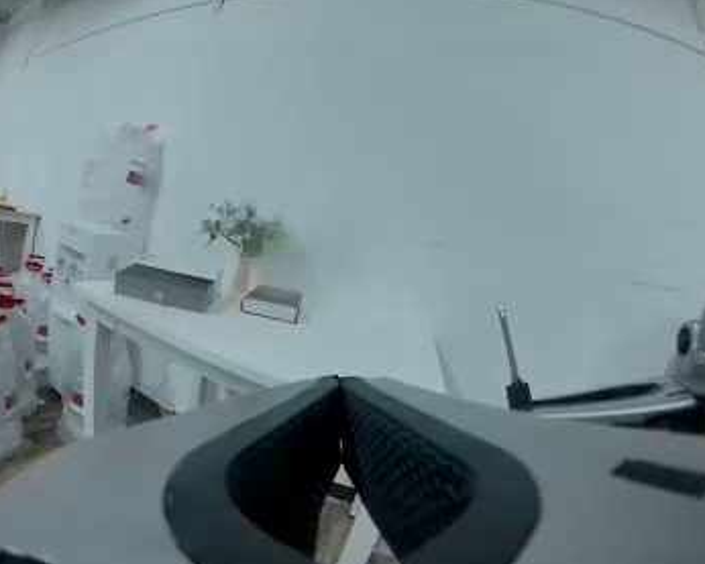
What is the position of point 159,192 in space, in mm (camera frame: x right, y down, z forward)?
(-920, -401, 1270)

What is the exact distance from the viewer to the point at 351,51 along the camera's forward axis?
1.02 m

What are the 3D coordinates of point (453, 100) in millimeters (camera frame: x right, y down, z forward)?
(376, -644, 965)

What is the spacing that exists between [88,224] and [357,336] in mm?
1219

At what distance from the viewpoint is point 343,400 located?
113mm

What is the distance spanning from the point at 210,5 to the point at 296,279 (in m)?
1.55

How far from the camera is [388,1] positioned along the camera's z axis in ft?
3.15

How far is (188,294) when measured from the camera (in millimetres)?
719

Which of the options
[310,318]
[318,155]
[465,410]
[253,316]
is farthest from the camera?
[318,155]

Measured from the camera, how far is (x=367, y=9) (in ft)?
3.23

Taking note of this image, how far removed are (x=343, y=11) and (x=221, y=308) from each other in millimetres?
1289

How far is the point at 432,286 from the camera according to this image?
41.44 inches

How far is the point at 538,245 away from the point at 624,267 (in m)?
0.34

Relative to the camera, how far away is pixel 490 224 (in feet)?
3.25

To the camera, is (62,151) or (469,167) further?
(62,151)

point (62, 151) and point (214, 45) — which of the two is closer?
point (214, 45)

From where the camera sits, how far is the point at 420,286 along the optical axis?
106.1cm

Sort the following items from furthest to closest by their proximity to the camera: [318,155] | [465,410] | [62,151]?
[62,151]
[318,155]
[465,410]

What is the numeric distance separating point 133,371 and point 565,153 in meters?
2.17

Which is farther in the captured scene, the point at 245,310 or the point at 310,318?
the point at 310,318

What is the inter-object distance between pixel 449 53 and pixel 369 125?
428 mm

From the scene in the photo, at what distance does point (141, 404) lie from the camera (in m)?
1.41

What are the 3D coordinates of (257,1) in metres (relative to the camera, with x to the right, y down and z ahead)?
(-0.464, -1.359, 1.080)
